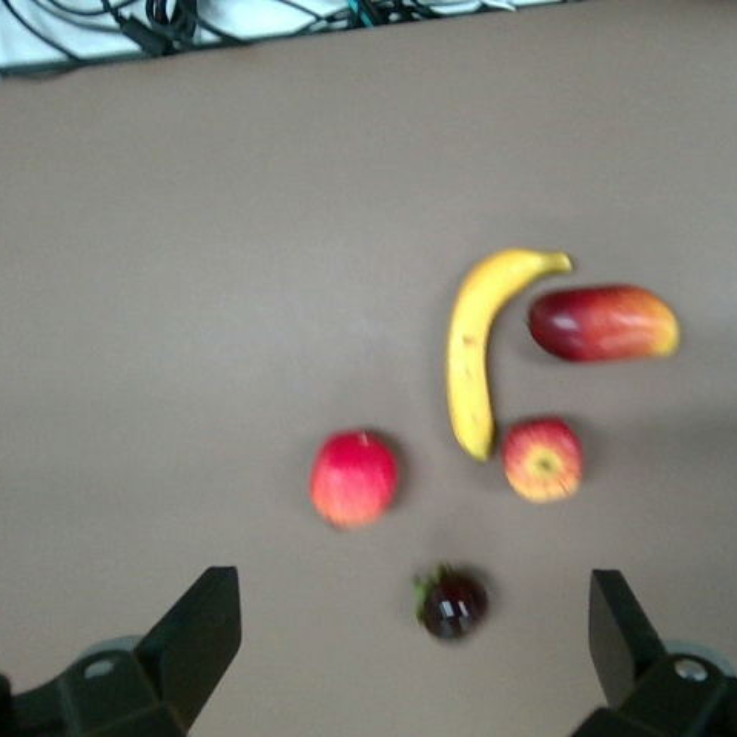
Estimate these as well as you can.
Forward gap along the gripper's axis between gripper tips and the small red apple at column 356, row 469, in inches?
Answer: approx. 12.9 in
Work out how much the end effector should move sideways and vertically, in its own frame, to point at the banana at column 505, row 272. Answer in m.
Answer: right 0.055 m; up 0.119 m
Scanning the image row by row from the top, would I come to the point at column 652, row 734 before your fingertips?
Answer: no
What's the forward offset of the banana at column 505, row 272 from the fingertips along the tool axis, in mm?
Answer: approx. 350 mm
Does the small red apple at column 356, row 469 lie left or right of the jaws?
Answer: left
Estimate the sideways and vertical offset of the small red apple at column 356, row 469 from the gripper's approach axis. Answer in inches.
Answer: left 2.7 in; down 1.8 in
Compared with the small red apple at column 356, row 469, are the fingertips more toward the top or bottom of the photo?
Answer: bottom
